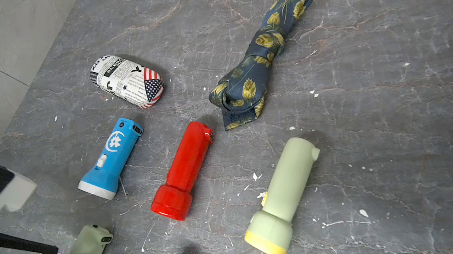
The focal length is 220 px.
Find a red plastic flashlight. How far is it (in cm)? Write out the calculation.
Location: (173, 198)
Edges: (166, 216), (203, 124)
Apparent span = sqrt((203 - 166)^2 + (216 - 124)^2) = 99 px
Real span: about 11.6 cm
Depth = focal length * real span / apparent span = 220 * 11.6 / 99 = 25.8 cm
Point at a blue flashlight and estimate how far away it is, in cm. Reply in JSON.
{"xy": [98, 182], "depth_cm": 30.7}
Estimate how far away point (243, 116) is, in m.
0.303
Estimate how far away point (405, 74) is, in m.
0.260
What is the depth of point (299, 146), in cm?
24.2
